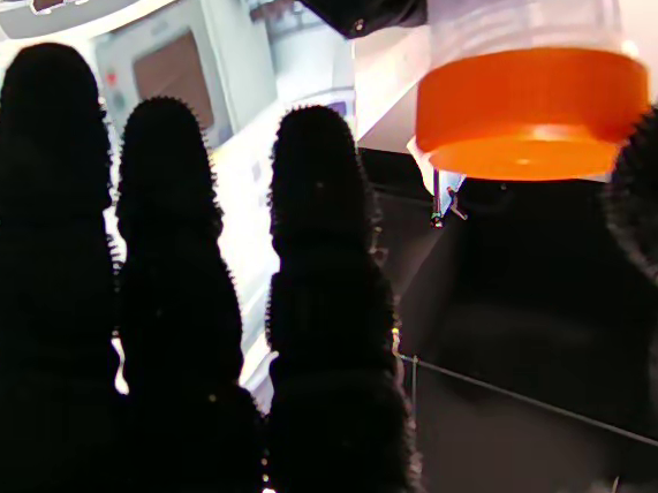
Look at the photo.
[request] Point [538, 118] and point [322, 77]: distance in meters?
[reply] 1.32
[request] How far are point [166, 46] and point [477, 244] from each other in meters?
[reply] 2.99
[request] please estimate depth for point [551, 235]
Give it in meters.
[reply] 3.71
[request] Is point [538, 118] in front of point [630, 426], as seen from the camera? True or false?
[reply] true
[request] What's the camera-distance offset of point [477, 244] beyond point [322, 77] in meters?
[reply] 2.33
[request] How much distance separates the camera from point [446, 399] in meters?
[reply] 3.36
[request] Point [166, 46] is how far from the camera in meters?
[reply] 0.90
